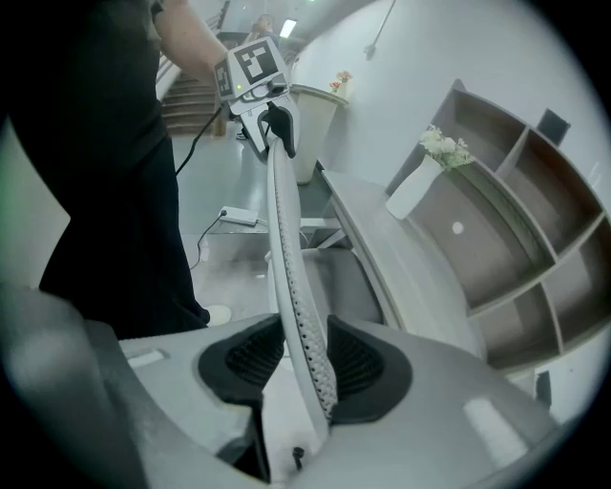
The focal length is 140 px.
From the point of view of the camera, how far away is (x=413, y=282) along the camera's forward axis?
0.314 metres

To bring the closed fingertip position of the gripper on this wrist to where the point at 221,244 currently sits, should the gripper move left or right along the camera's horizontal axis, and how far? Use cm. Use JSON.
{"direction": "left", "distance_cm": 51.0}

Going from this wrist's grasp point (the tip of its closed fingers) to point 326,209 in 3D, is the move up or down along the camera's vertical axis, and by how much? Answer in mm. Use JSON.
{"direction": "up", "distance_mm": 204}

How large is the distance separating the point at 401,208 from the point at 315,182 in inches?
41.82

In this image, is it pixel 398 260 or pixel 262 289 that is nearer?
pixel 398 260

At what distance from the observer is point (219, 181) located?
1.011 metres

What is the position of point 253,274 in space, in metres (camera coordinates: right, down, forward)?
(-0.368, 0.213, 0.958)

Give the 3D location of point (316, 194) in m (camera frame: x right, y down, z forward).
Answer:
(0.093, -0.449, 1.256)

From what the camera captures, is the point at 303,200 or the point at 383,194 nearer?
the point at 383,194

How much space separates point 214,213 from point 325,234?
2.312 feet

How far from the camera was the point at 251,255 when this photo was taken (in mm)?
979

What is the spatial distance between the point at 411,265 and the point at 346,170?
1064 millimetres

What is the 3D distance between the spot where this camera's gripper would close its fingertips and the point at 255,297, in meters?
0.883

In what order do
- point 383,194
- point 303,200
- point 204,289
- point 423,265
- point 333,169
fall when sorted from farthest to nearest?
point 333,169 > point 303,200 > point 204,289 > point 383,194 > point 423,265

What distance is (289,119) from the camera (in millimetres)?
213

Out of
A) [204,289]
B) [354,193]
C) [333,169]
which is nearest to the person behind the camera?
[354,193]

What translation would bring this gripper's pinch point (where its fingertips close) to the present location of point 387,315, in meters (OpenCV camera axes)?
(0.215, 0.132, 0.213)

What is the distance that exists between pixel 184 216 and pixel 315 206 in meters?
0.935

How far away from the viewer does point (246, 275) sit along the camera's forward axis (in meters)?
0.942

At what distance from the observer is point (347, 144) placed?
3.554 ft

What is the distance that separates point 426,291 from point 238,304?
3.092ft

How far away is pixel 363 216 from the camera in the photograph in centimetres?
41.7

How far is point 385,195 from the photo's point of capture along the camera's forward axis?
59.5cm

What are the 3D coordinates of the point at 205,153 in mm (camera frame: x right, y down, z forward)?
(-1117, -1010, 1248)

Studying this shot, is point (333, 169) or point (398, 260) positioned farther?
point (333, 169)

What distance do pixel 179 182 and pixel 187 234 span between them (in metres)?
0.605

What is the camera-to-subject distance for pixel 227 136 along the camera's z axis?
66.05 inches
